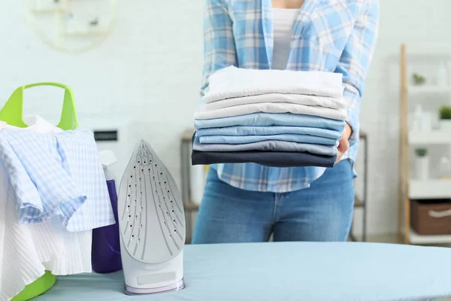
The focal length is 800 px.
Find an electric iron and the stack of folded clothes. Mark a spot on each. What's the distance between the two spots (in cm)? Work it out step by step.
Electric iron: at (150, 226), depth ≈ 157.7 cm
Stack of folded clothes: at (270, 119), depth ≈ 161.8 cm
Difference across the image ≈ 31.9 cm
Depth difference = 161.8 - 157.7 = 4.1 cm
Distance = √(difference across the image² + depth difference²) = √(31.9² + 4.1²) = 32.2 cm
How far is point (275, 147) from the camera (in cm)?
161.5
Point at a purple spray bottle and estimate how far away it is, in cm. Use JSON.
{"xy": [110, 232], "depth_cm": 165.1}
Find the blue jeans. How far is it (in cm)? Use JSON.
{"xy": [277, 211], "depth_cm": 197.2}
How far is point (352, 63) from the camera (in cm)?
201.3
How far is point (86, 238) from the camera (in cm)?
155.5
